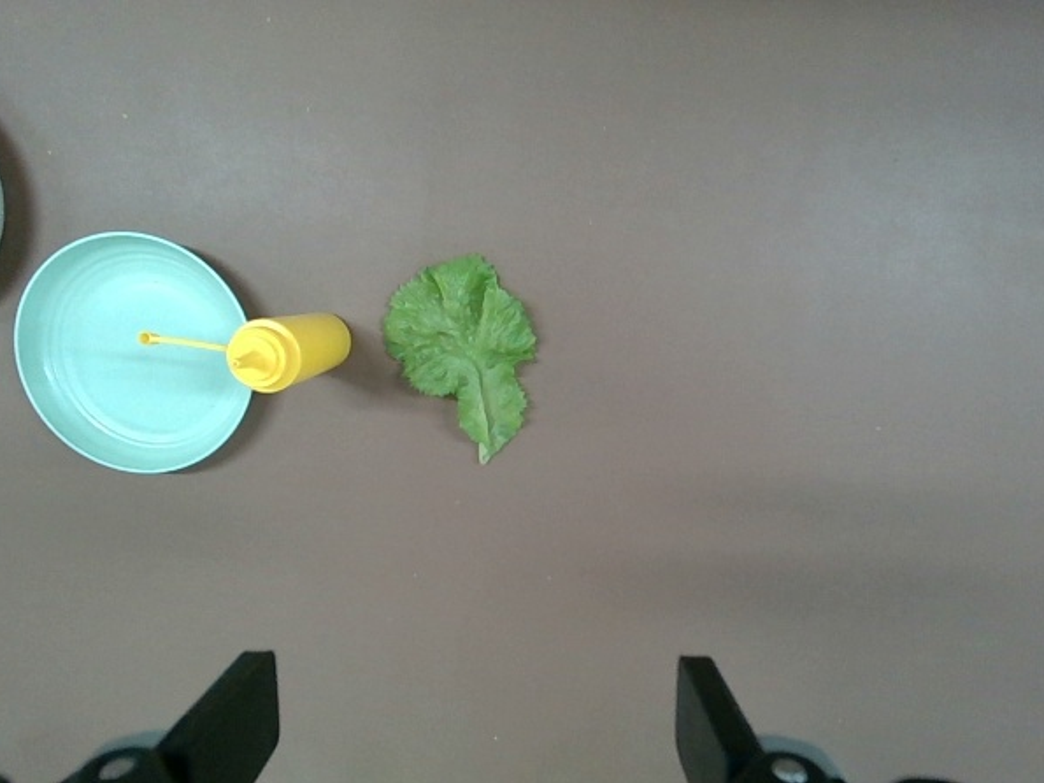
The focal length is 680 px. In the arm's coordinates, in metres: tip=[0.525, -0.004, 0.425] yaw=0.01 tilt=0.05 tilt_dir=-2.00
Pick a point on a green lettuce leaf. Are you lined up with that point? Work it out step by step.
Green lettuce leaf: pixel (460, 334)
Spot straight below the gripper: (521, 416)
Gap right in the image ≈ -0.049 m
Gap up in the image ≈ 0.069 m
Image right, in the arm's axes = (cos(yaw), sin(yaw)) = (cos(0.01), sin(0.01)) = (1.000, 0.010)
Image up, in the arm's axes = (-sin(yaw), cos(yaw)) = (-0.010, 1.000)
Move = gap right · image right + gap up · image up = -0.049 · (1.000, 0.010) + 0.069 · (-0.010, 1.000) = (-0.050, 0.069) m
New position = tip + move = (0.525, -0.004) + (-0.050, 0.069) = (0.475, 0.065) m
Distance to move = √((-0.050)² + 0.069²) = 0.085 m
Lined up (within 0.02 m)? 0.085 ≥ 0.02, so no
